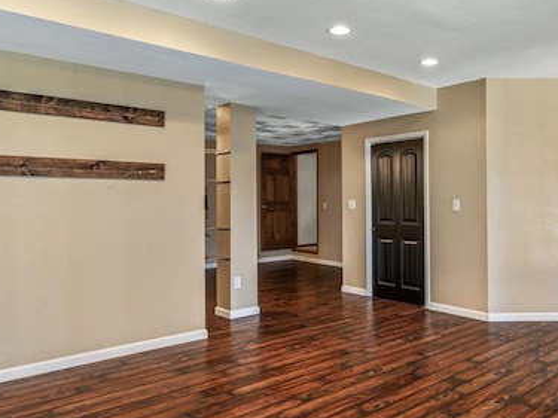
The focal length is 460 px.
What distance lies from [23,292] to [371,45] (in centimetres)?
317

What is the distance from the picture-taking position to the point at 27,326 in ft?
11.9

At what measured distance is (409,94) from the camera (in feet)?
15.5

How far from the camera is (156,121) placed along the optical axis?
161 inches

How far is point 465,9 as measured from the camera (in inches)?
113

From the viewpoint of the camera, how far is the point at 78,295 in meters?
3.81

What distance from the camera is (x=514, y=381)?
2.96 metres

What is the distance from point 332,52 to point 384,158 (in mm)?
2168

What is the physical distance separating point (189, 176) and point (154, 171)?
0.32 metres

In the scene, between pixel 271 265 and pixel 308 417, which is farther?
pixel 271 265

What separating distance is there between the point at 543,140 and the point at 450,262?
5.39 ft

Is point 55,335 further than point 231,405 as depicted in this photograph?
Yes

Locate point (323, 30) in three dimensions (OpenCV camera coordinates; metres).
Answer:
(0.34, -1.32, 3.39)

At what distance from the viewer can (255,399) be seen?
300cm

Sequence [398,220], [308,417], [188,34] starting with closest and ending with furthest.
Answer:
1. [308,417]
2. [188,34]
3. [398,220]

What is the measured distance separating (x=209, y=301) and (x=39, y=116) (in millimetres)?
3223

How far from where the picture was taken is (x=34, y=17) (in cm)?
283

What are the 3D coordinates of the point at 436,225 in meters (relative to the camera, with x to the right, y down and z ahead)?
(1.82, 0.19, 5.07)

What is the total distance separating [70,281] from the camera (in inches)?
149

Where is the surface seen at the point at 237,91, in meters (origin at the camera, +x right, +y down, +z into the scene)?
(-0.36, -1.10, 4.42)

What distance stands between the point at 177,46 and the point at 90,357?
2.43 meters

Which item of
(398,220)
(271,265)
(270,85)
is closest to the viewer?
(270,85)

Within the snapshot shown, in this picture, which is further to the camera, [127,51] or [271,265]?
[271,265]
